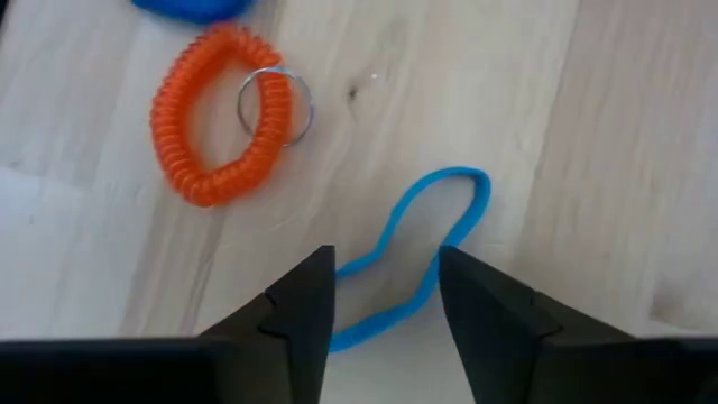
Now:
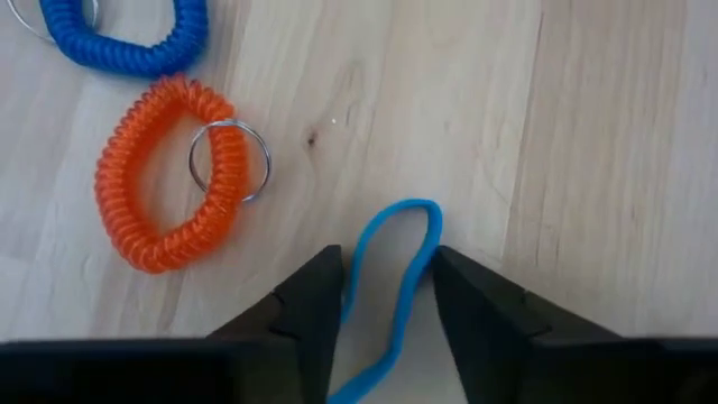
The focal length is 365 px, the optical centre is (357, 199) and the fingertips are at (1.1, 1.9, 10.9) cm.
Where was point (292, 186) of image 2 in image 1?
[331, 135]
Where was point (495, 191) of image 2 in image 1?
[522, 157]
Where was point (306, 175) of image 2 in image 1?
[345, 125]
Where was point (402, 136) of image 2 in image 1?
[439, 101]
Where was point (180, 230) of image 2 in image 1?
[227, 169]
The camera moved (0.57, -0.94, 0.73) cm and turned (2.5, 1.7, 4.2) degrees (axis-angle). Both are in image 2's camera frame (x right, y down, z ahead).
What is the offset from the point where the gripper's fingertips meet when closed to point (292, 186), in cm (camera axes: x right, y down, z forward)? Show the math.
In image 1: (331, 135)
Lens distortion: small
Corrected for the turn = (331, 135) rotated by (-2.5, -1.7, -4.2) degrees = (316, 154)
Parallax in y = 154 - 186 = -32 px
Pixels from centre = 154 - 199 = -45 px
Depth = (focal length * move down - pixels from centre * move ahead) / parallax = (365 * (-0.94) - (-45) * 0.73) / (-32) = (-343.1 - (-32.85)) / (-32) = -310.25 / (-32) = 9.7 cm
Right of the camera = (x - centre x) * depth / focal length = (292 - 357) * 9.7 / 365 = -1.7 cm
Down from the camera = (y - centre y) * depth / focal length = (186 - 199) * 9.7 / 365 = -0.3 cm
Offset = (right, down, depth) - fingertips = (-1.7, -0.3, 9.7) - (1.1, 1.9, 10.9) = (-2.8, -2.2, -1.2) cm
Between the fingers? no
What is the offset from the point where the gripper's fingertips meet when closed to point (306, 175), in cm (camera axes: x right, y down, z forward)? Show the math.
In image 1: (345, 125)
Lens distortion: small
Corrected for the turn = (345, 125) rotated by (-2.5, -1.7, -4.2) degrees = (330, 143)
Parallax in y = 143 - 175 = -32 px
Pixels from centre = 143 - 199 = -56 px
Depth = (focal length * move down - pixels from centre * move ahead) / parallax = (365 * (-0.94) - (-56) * 0.73) / (-32) = (-343.1 - (-40.88)) / (-32) = -302.22 / (-32) = 9.4 cm
Right of the camera = (x - centre x) * depth / focal length = (306 - 357) * 9.4 / 365 = -1.3 cm
Down from the camera = (y - centre y) * depth / focal length = (175 - 199) * 9.4 / 365 = -0.6 cm
Offset = (right, down, depth) - fingertips = (-1.3, -0.6, 9.4) - (1.1, 1.9, 10.9) = (-2.4, -2.5, -1.5) cm
Between the fingers? no
